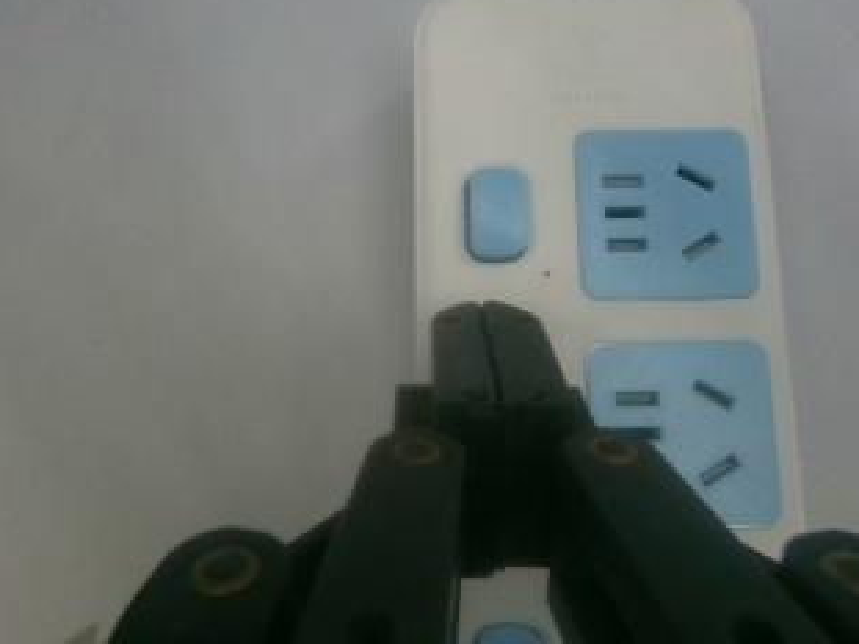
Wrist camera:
<question>The power strip located at x=597, y=205 needs to end up where the small blue switch located at x=495, y=186 is; how far left/right, up/down and forward/back should it go by the camera's axes? Answer in mm. Count right and up and forward as positive.</question>
<answer>[-20, 4, 0]</answer>
<question>is the small blue switch located at x=495, y=186 narrow enough for a gripper opening of 30 millimeters? Write 1 for yes and 0 for no.</question>
<answer>1</answer>
